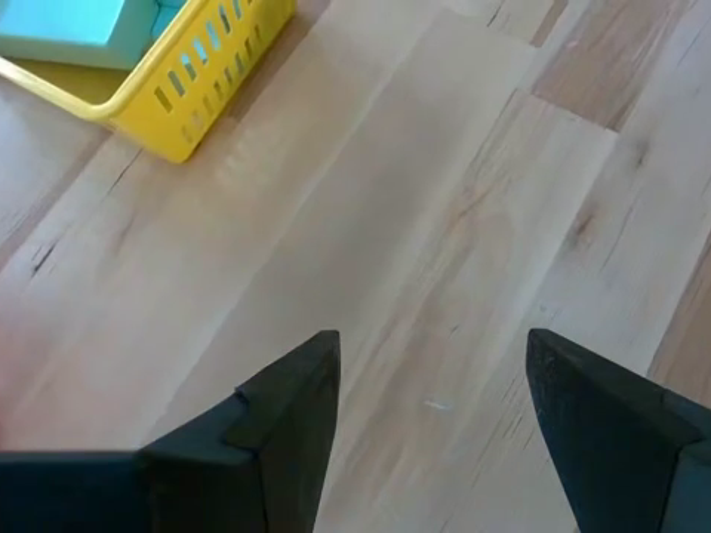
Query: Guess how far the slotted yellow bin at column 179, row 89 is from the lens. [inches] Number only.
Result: 6.5
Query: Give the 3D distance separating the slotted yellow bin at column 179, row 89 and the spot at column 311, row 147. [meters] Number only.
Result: 0.051
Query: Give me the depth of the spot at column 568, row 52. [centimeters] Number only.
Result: 18.8
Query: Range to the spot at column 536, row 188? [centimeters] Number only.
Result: 17.4
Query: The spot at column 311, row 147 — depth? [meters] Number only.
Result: 0.192
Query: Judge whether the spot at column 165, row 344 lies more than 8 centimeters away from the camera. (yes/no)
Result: Yes.
